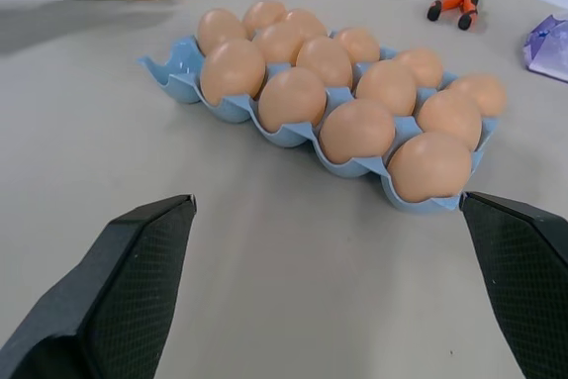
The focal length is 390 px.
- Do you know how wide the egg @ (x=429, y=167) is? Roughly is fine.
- approx. 5 centimeters
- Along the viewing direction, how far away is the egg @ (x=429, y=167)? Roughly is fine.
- approx. 22 centimeters
